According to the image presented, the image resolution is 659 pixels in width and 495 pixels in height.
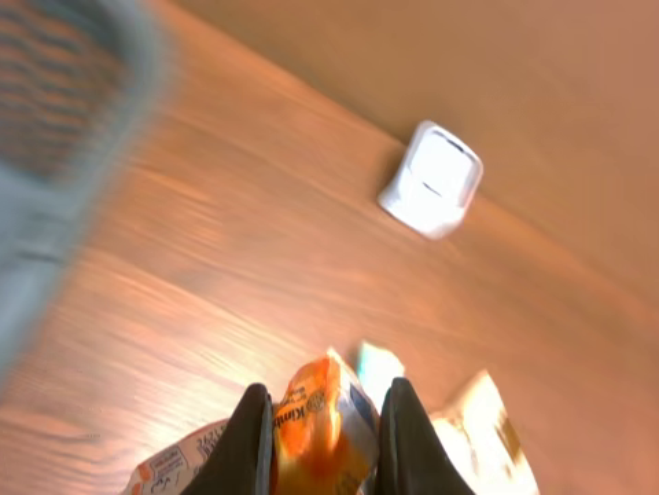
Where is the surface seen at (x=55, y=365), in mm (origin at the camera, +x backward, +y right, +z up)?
(-410, -260, -112)

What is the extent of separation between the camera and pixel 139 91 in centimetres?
24.1

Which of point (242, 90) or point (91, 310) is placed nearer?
point (91, 310)

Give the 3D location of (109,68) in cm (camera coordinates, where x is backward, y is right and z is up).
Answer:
(-26.8, -13.6, 11.0)

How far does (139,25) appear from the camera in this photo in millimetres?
251

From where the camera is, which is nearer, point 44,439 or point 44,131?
point 44,131

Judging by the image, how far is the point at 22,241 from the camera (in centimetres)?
40.5

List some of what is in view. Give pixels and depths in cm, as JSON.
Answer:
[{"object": "scanner", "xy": [431, 179], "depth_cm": 63.6}, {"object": "orange packet", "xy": [316, 439], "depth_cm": 7.5}]

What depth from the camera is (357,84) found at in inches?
26.74

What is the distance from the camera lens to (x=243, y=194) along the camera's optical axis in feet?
1.864

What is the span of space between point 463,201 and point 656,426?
54.0cm

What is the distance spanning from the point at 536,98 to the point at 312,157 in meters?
0.316

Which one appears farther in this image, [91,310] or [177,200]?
[177,200]

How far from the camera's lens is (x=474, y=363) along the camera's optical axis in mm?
644

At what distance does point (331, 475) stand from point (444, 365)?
0.581 m

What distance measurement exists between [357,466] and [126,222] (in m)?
0.478

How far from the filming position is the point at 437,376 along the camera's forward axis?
23.87 inches

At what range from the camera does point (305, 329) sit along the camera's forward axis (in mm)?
543
